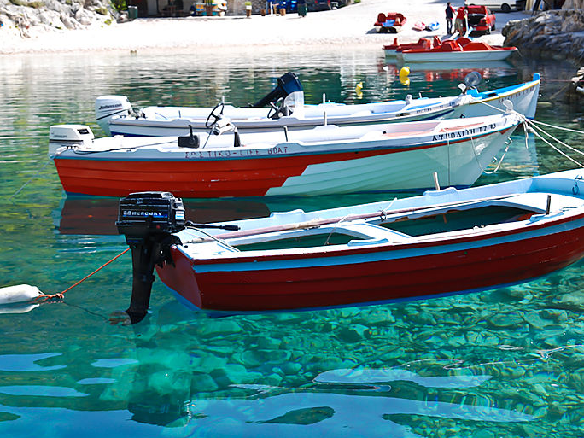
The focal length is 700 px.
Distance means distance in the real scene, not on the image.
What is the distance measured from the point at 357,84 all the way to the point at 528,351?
67.1ft

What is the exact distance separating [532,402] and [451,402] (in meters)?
0.61

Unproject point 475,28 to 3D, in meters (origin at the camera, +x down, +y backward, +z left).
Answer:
(-10.93, -39.45, -10.51)

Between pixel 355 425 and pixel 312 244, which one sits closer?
pixel 355 425

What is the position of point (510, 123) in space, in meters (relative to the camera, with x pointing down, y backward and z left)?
(-1.47, -10.57, -3.35)

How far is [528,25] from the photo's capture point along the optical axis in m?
36.0

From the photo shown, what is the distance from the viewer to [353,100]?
841 inches

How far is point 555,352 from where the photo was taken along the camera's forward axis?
600 centimetres

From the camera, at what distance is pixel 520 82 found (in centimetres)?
2457

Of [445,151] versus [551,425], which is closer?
[551,425]

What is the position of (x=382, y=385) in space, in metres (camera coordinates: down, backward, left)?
(1.35, -5.66, -0.74)

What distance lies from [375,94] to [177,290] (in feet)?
55.0

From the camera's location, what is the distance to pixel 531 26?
35627 millimetres

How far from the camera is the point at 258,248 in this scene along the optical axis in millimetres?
7385

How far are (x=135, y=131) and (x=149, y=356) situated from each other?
25.0 feet

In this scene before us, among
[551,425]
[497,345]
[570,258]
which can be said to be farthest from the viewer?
[570,258]

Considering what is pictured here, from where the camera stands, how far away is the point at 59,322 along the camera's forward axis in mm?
7012

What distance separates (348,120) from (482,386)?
785 cm

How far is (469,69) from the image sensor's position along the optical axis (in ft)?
97.2

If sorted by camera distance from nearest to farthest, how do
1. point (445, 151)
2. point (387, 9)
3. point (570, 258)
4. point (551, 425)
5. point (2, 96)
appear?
1. point (551, 425)
2. point (570, 258)
3. point (445, 151)
4. point (2, 96)
5. point (387, 9)

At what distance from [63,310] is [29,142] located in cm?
1049

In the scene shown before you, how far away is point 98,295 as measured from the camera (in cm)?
761

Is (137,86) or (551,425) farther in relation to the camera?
(137,86)
